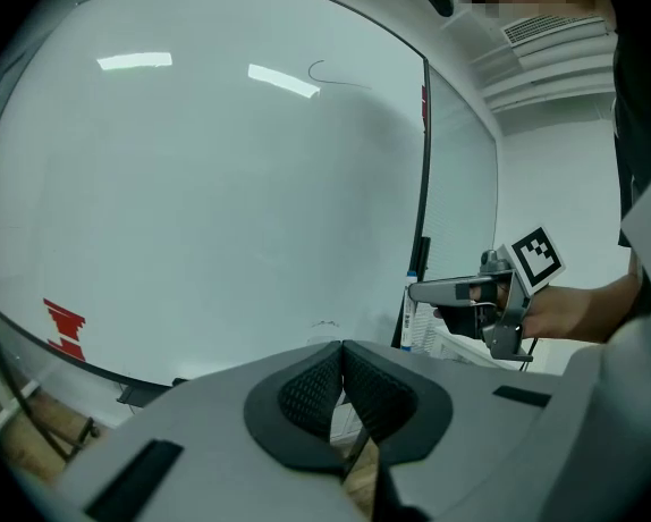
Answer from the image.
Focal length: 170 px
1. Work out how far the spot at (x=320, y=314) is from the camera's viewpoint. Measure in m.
0.263 m
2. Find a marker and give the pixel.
(x=412, y=309)
